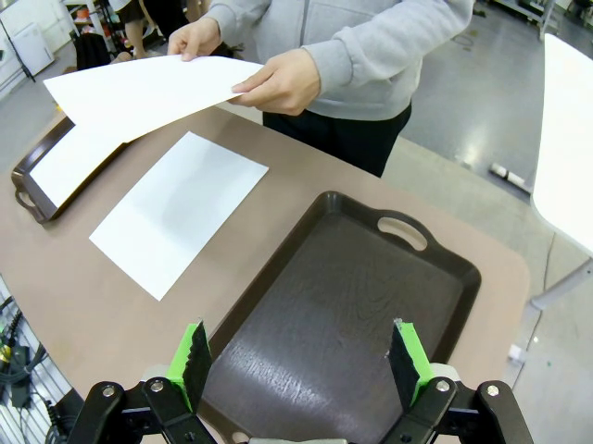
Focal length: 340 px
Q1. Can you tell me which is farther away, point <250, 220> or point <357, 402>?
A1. point <250, 220>

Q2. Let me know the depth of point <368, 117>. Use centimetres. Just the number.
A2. 68.2

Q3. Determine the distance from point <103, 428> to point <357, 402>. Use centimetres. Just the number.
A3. 38.9

